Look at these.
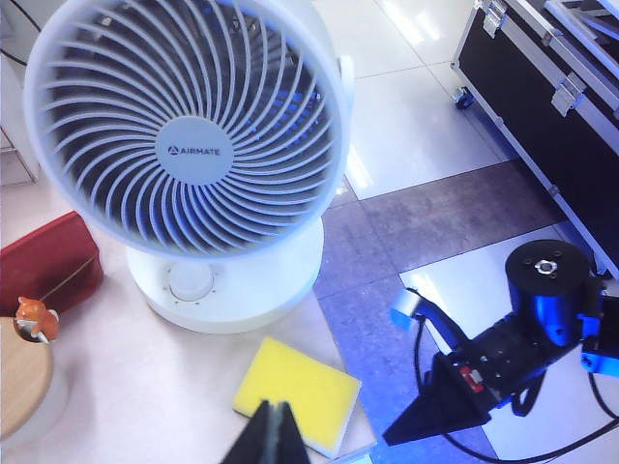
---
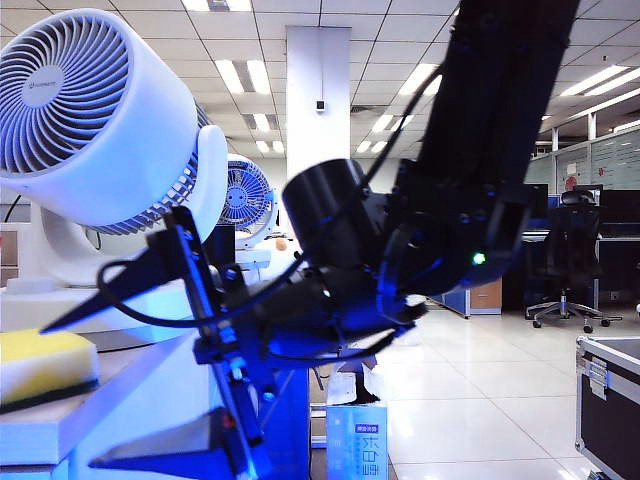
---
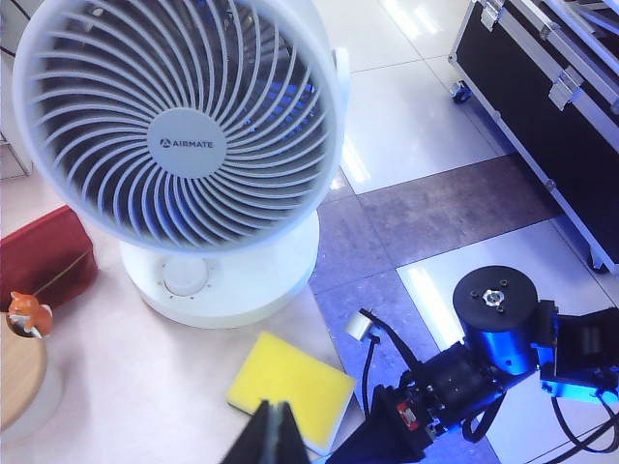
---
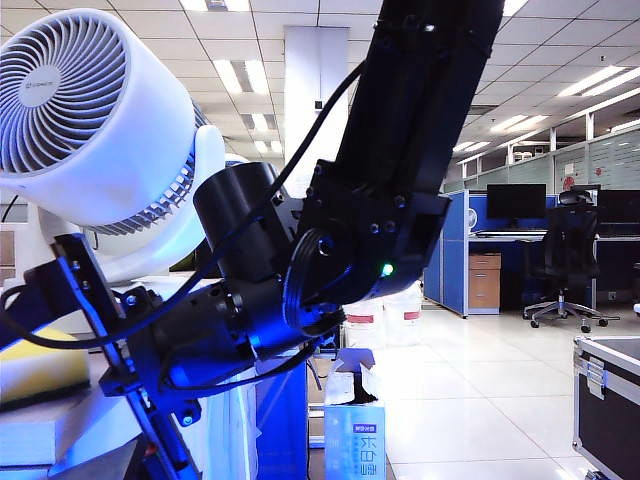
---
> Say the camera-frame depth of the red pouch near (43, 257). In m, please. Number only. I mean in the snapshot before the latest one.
0.410
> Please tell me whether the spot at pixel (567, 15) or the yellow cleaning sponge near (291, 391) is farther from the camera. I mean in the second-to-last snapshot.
spot at pixel (567, 15)
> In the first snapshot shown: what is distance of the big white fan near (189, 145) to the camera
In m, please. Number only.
0.264
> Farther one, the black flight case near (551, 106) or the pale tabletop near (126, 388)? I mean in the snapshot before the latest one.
black flight case
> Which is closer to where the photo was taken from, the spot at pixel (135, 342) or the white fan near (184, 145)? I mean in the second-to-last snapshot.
white fan near (184, 145)
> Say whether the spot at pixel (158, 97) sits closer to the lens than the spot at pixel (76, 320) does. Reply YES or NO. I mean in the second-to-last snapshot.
YES.
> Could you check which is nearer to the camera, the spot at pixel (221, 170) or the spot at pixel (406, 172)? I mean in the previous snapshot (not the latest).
spot at pixel (221, 170)
